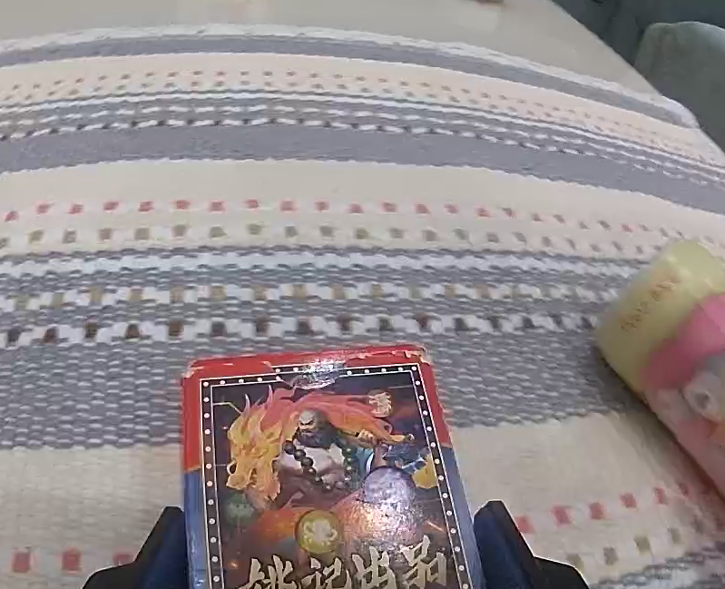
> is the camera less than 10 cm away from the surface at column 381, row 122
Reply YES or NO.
NO.
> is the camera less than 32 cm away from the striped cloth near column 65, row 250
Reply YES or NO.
YES.
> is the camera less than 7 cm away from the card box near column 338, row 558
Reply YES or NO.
NO.
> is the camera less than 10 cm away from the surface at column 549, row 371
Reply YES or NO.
NO.
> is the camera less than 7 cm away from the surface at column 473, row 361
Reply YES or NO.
NO.
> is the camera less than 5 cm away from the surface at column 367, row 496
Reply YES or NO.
NO.
